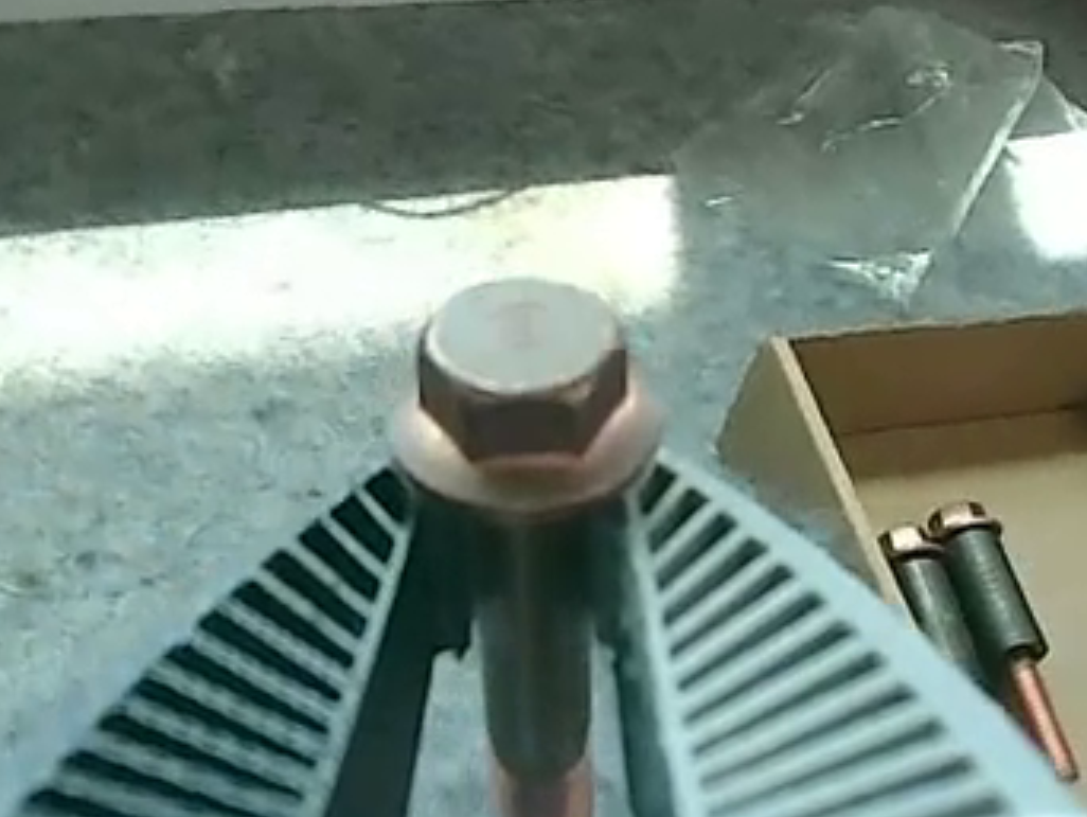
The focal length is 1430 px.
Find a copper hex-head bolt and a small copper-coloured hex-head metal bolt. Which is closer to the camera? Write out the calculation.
Copper hex-head bolt: at (1002, 621), depth ≈ 36.7 cm
Small copper-coloured hex-head metal bolt: at (529, 424), depth ≈ 11.0 cm
Compare the depths: 11.0 < 36.7
Closer: small copper-coloured hex-head metal bolt
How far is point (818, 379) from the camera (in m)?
0.396
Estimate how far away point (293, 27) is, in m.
0.514
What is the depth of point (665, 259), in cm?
46.5
